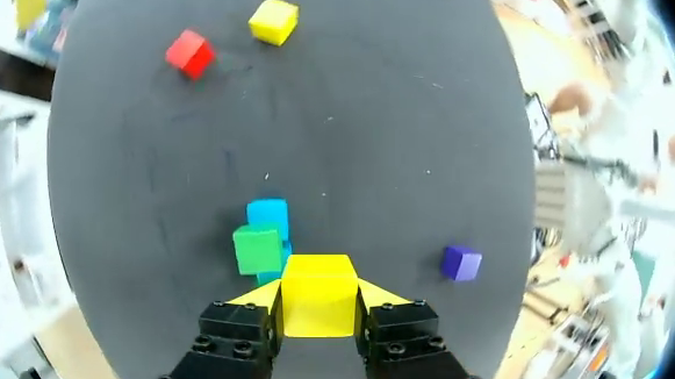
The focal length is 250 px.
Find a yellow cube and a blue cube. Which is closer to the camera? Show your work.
Yellow cube: pixel (318, 283), depth ≈ 9.6 cm
Blue cube: pixel (264, 211), depth ≈ 18.5 cm
Depths: 9.6 < 18.5
Closer: yellow cube
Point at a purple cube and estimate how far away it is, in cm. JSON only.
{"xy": [460, 265], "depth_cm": 20.4}
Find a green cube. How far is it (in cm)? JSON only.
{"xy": [256, 242], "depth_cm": 15.5}
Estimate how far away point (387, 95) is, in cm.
21.7
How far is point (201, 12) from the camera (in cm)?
19.4
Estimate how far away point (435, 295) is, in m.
0.236
